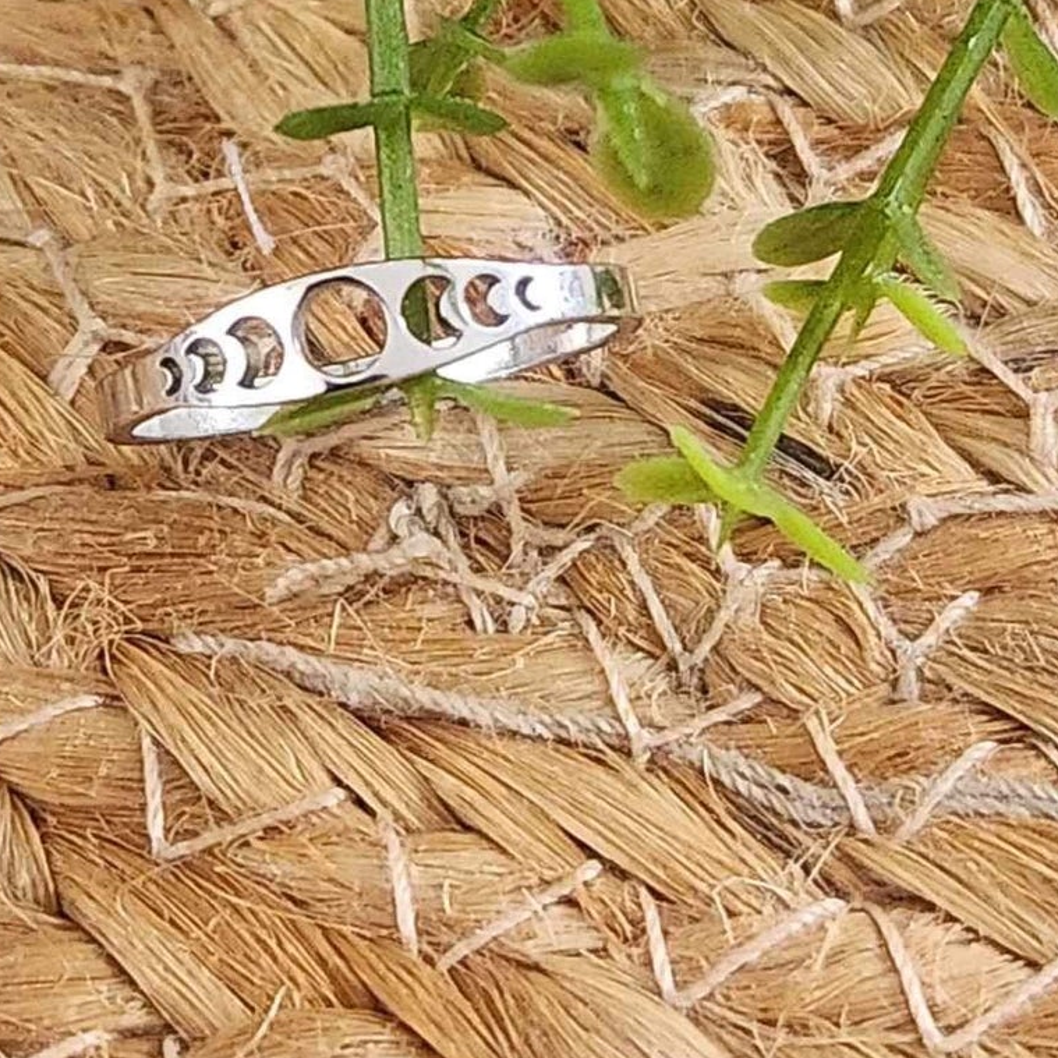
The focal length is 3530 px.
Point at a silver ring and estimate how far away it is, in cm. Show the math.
Position in the image: (402, 339)
Endpoints: (99, 399), (625, 285)
Size in pixels = √((625 - 99)² + (399 - 285)²) = 538 px
Actual size ≈ 1.9 cm
Distance from the camera = focal length · actual size / size in pixels = 3530 · 1.9 / 538 = 12.5 cm
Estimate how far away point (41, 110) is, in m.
0.135
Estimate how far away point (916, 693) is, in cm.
12.1
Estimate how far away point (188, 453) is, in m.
0.127
